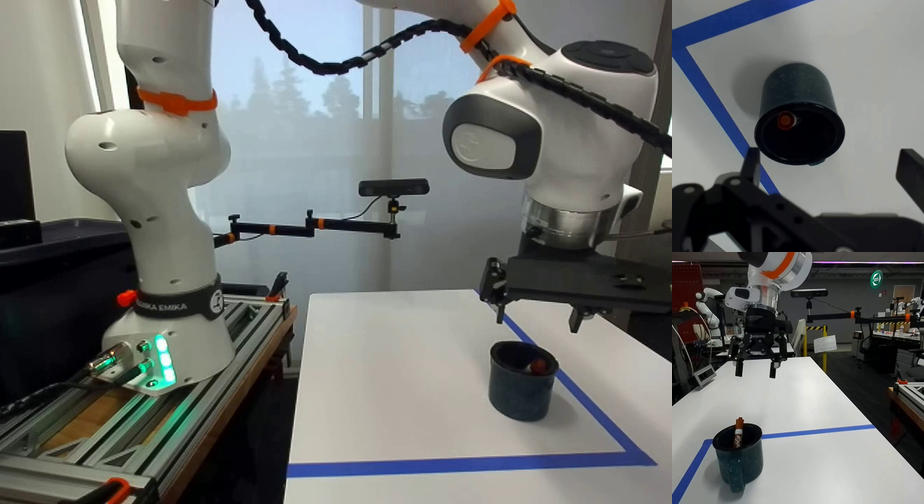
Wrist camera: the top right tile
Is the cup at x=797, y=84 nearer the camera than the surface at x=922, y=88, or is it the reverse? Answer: The cup at x=797, y=84, by the look of it.
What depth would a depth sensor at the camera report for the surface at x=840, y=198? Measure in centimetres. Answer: Its depth is about 55.2 cm.
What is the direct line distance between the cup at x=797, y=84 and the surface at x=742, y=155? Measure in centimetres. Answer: Around 21.1 cm, point to point.
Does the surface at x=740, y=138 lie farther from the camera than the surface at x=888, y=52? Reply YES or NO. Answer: YES
